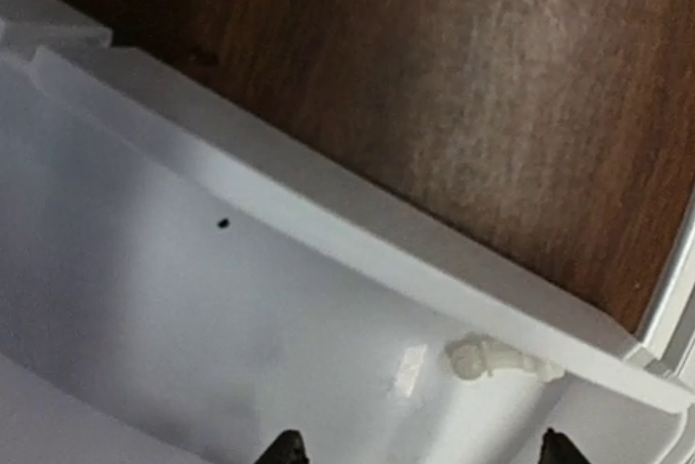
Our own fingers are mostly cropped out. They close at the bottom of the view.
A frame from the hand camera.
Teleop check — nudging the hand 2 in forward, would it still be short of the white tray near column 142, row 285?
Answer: no
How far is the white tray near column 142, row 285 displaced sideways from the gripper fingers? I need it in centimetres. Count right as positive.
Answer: -6.0
